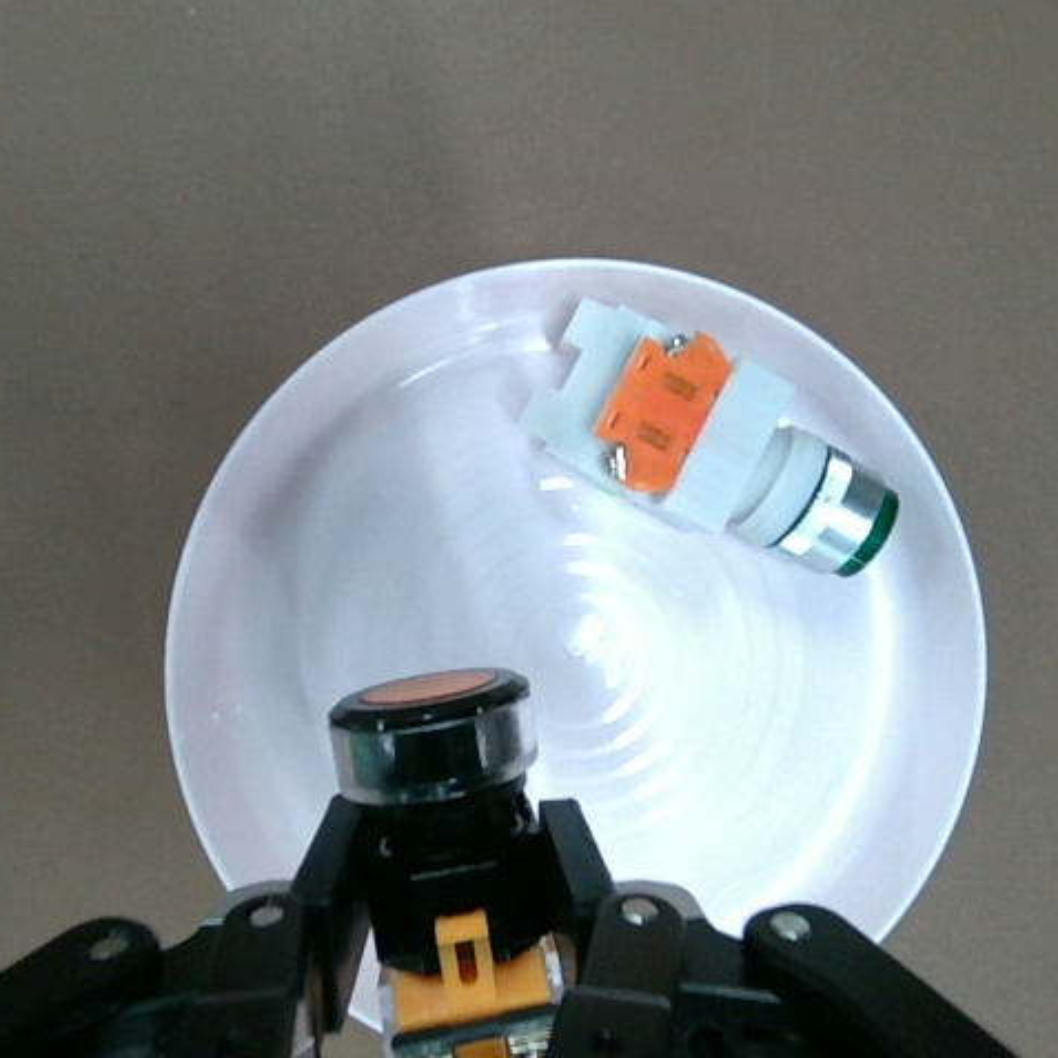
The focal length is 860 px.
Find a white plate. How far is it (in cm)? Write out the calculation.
Location: (759, 724)
Edge pixels: (184, 552), (984, 624)
Span in the image = √((984 - 184)² + (624 - 552)²) = 803 px
Real span ≈ 18.0 cm
Distance from the camera = focal length · real span / span in the image = 860 · 18.0 / 803 = 19.3 cm
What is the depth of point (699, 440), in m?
0.179
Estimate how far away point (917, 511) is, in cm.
19.8
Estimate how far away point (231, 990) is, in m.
0.096
